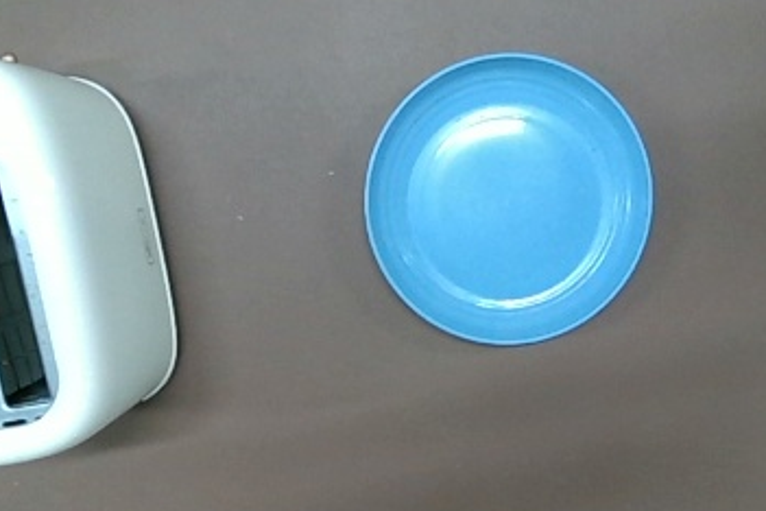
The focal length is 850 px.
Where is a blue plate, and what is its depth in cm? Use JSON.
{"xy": [507, 182], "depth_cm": 59.9}
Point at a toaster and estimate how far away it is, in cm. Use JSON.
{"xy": [18, 156], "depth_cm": 44.2}
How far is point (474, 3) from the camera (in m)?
0.586
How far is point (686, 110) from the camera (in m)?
0.598
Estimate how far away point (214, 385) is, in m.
0.626
